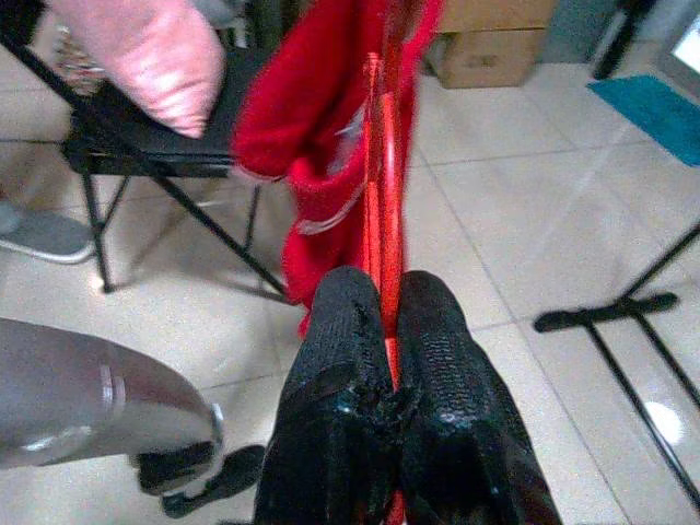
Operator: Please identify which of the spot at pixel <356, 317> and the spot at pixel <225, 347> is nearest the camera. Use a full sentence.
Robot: Between the spot at pixel <356, 317> and the spot at pixel <225, 347>, the one that comes first in depth is the spot at pixel <356, 317>.
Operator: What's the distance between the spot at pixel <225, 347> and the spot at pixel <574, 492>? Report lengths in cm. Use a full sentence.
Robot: The actual distance between the spot at pixel <225, 347> and the spot at pixel <574, 492> is close to 70.4 cm.
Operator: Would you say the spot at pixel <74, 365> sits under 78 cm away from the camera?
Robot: yep
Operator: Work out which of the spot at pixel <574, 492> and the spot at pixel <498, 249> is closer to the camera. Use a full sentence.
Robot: Of the spot at pixel <574, 492> and the spot at pixel <498, 249>, the shallower in depth is the spot at pixel <574, 492>.
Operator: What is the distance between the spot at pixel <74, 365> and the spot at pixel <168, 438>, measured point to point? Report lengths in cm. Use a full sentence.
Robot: The straight-line distance between the spot at pixel <74, 365> and the spot at pixel <168, 438> is 14.5 cm.
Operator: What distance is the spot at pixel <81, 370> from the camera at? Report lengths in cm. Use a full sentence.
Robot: From the viewpoint of this photo, the spot at pixel <81, 370> is 33.4 cm away.
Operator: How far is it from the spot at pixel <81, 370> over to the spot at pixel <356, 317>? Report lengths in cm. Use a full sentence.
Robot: The vector from the spot at pixel <81, 370> to the spot at pixel <356, 317> has a length of 34.2 cm.
